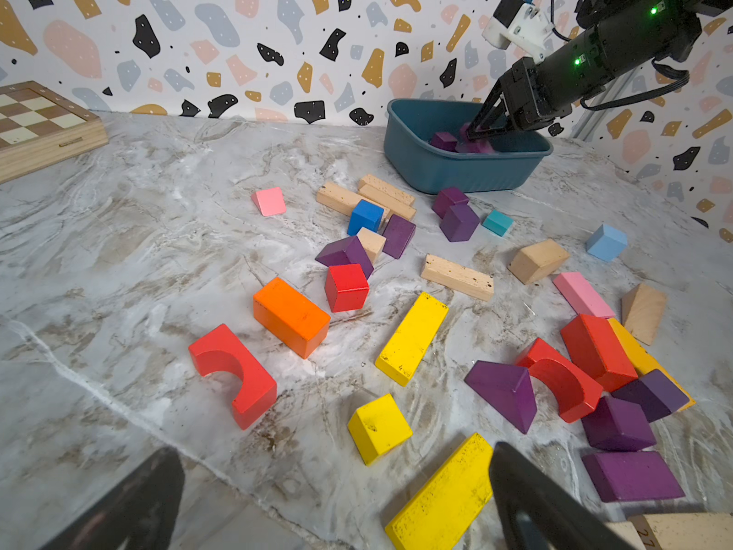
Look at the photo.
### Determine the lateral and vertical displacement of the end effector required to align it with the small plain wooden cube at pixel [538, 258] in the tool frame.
Right: 22.2 cm, down: 4.1 cm.

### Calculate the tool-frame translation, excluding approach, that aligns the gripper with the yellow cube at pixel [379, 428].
Right: 2.7 cm, down: 7.3 cm.

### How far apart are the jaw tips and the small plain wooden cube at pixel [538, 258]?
Around 33.7 cm.

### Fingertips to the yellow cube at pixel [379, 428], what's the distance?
Around 10.5 cm.

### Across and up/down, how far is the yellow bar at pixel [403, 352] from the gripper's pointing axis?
Right: 5.4 cm, down: 6.8 cm.

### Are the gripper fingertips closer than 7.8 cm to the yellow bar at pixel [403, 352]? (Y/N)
N.

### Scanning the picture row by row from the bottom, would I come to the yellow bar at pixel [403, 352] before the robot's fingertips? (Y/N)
N.

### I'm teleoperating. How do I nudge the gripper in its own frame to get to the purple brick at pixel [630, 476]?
Right: 20.8 cm, down: 12.3 cm, forward: 7.4 cm.

